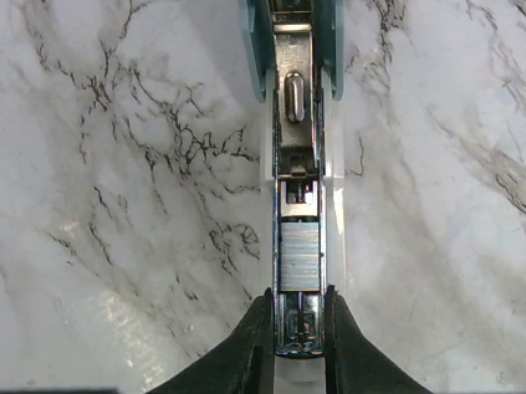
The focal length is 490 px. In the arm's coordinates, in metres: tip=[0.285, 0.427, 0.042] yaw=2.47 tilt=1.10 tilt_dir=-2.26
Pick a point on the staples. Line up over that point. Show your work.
Staples: pixel (300, 256)
Where the gripper would land: (301, 310)
Error right in the image ~ 0.000 m
Error up in the image ~ 0.016 m
Image right, in the arm's axes = (cos(yaw), sin(yaw)) = (cos(2.47), sin(2.47)) = (-0.783, 0.622)
Image up, in the arm's axes = (-sin(yaw), cos(yaw)) = (-0.622, -0.783)
Move = error right * image right + error up * image up = 0.000 * (-0.783, 0.622) + 0.016 * (-0.622, -0.783) = (-0.010, -0.013) m
Target = tip + move = (0.285, 0.427) + (-0.010, -0.013) = (0.275, 0.414) m
Length of the move = sqrt((-0.010)**2 + (-0.013)**2) = 0.016 m
Lined up before moving (within 0.02 m)? 0.016 < 0.02, so yes
